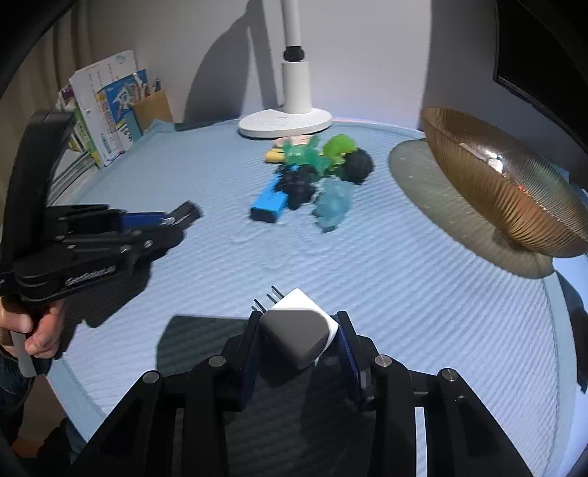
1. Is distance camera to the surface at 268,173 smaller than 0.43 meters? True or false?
true
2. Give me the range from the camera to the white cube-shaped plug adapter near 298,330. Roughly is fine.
That's 0.10 meters.
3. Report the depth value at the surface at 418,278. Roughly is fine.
Roughly 0.14 meters from the viewpoint.
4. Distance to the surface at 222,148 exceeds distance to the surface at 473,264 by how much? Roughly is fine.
Roughly 0.15 meters farther from the camera.
